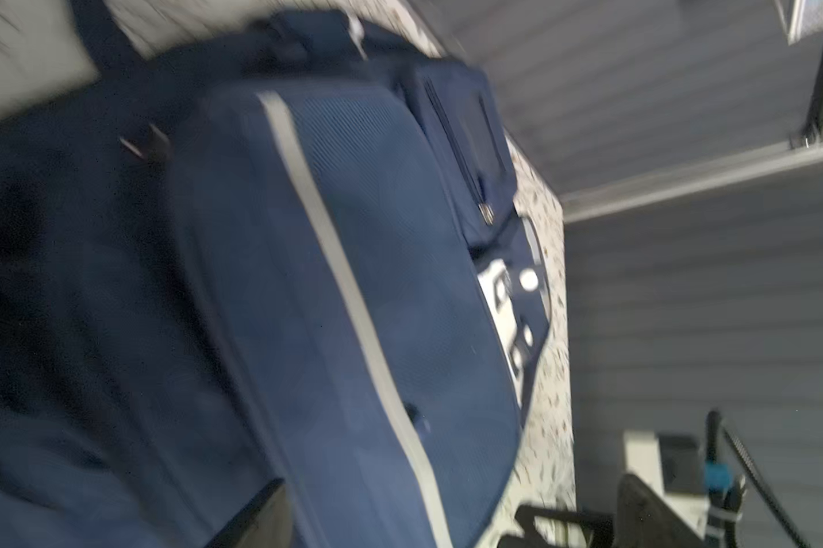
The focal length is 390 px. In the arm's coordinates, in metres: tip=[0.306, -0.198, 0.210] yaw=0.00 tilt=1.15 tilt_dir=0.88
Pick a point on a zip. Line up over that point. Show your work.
Zip: pixel (434, 98)
Going straight down, the gripper lands at: (272, 473)
Gap right in the image ≈ 0.098 m
Gap up in the image ≈ 0.222 m
Image right, in the arm's axes = (cos(yaw), sin(yaw)) = (cos(0.00), sin(0.00)) = (1.000, 0.000)
Image up, in the arm's axes = (-sin(yaw), cos(yaw)) = (0.000, 1.000)
Move = gap right × image right + gap up × image up = 0.098 × (1.000, 0.000) + 0.222 × (0.000, 1.000) = (0.098, 0.222) m
Target = tip + move = (0.306, -0.198) + (0.098, 0.222) = (0.404, 0.024) m
Length of the move = √(0.098² + 0.222²) = 0.243 m
Already lined up (within 0.02 m)? 0.243 ≥ 0.02, so no
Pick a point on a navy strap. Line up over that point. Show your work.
Navy strap: pixel (108, 45)
Going straight down, the gripper lands at: (272, 473)
Gap right in the image ≈ -0.057 m
Gap up in the image ≈ 0.198 m
Image right, in the arm's axes = (cos(yaw), sin(yaw)) = (cos(0.00), sin(0.00)) = (1.000, 0.000)
Image up, in the arm's axes = (-sin(yaw), cos(yaw)) = (0.000, 1.000)
Move = gap right × image right + gap up × image up = -0.057 × (1.000, 0.000) + 0.198 × (0.000, 1.000) = (-0.057, 0.198) m
Target = tip + move = (0.306, -0.198) + (-0.057, 0.198) = (0.249, 0.000) m
Length of the move = √((-0.057)² + 0.198²) = 0.206 m
Already lined up (within 0.02 m)? 0.206 ≥ 0.02, so no
